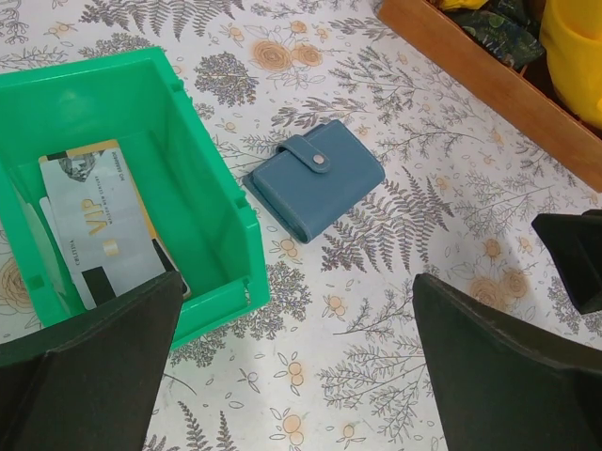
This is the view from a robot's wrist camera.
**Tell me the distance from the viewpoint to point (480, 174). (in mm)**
431 mm

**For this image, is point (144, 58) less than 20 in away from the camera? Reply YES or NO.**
YES

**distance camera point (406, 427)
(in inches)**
12 in

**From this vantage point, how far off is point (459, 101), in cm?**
47 cm

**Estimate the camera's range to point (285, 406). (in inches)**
11 in

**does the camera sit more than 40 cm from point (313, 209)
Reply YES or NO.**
NO

